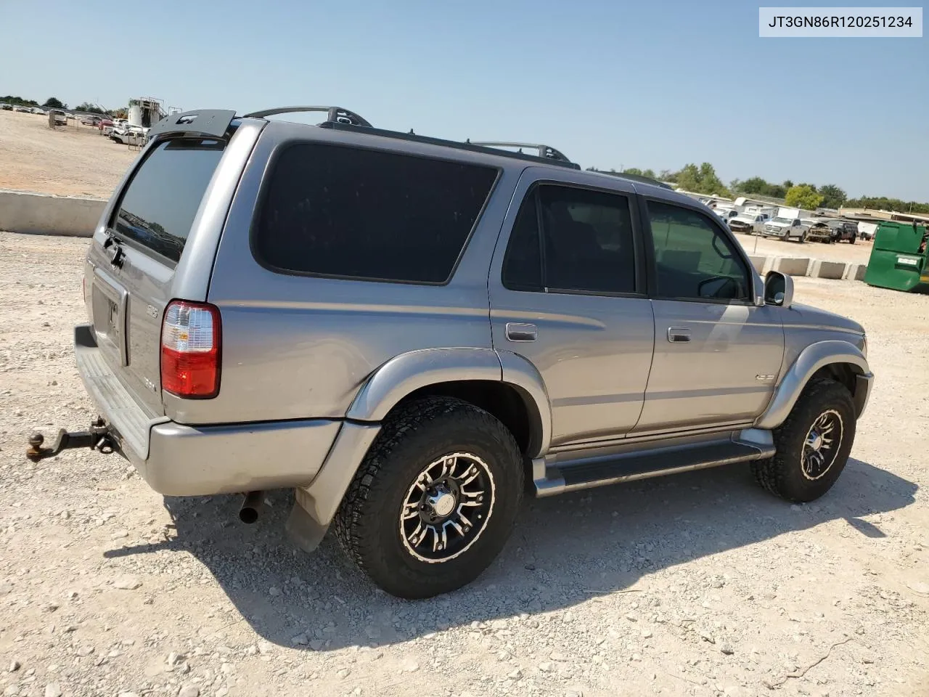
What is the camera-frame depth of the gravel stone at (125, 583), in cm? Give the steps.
Edges: (113, 582), (142, 583)
Real size across the line of sight ≈ 12.1 cm
Size in pixels = √((142 − 113)² + (583 − 582)²) = 29 px
Focal length ≈ 710 px
Distance from the camera = focal length × real size ÷ size in pixels = 710 × 12.1 ÷ 29 = 296.2 cm
